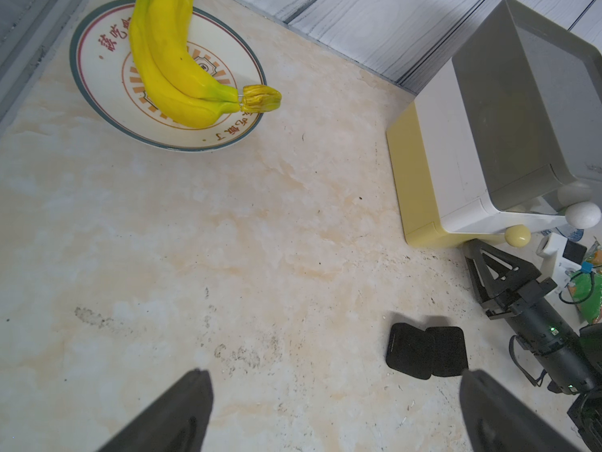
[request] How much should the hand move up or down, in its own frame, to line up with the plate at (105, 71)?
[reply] Up 9.3 cm.
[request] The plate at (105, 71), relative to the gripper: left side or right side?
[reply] Left.
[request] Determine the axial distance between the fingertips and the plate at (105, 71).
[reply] Approximately 26.9 cm.
